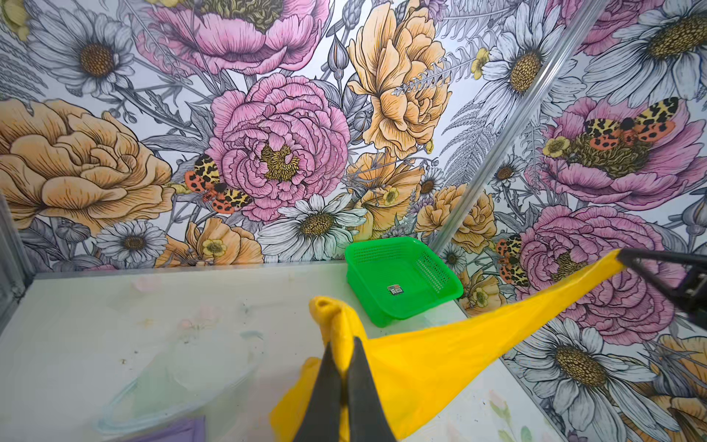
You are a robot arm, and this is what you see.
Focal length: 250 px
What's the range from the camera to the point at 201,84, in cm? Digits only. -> 46.4
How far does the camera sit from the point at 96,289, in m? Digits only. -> 0.527
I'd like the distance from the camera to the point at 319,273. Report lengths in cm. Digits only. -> 78.2
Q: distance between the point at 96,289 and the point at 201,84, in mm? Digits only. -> 462
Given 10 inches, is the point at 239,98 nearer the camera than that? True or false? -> False.
